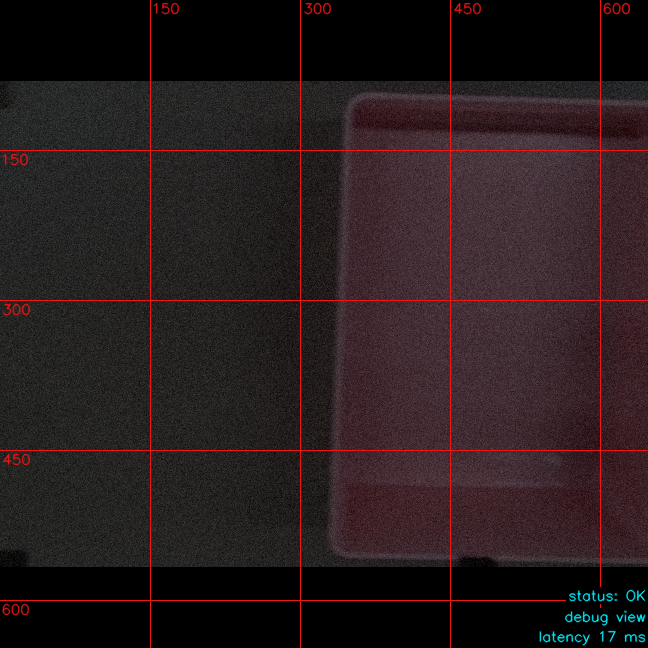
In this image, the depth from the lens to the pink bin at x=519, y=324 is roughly 59.1 cm.
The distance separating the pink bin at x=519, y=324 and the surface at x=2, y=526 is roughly 46.8 cm.
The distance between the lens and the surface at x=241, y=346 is 58.9 cm.
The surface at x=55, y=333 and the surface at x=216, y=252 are 14.8 cm apart.
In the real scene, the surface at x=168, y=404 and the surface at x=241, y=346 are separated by 7.9 cm, point to point.
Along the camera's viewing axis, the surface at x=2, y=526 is 61.8 cm out.
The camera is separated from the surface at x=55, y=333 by 58.1 cm.
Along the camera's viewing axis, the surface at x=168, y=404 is 59.8 cm out.
